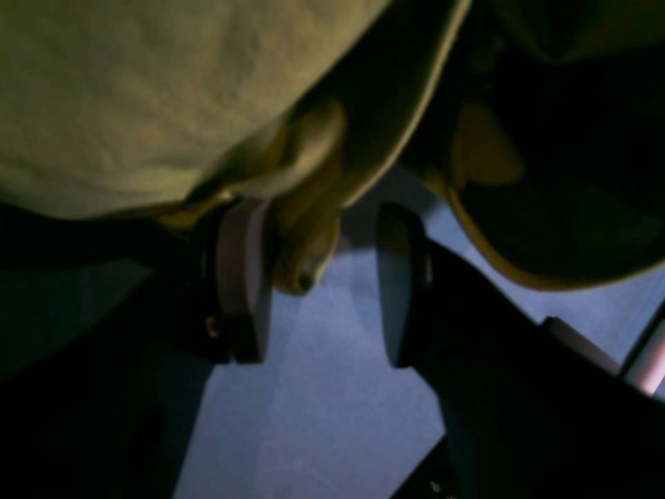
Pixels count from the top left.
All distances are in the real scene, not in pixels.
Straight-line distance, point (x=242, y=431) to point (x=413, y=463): 100 mm.
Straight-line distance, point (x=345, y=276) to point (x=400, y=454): 106 mm.
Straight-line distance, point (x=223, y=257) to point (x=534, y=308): 188 mm.
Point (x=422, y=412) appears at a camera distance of 198 mm.
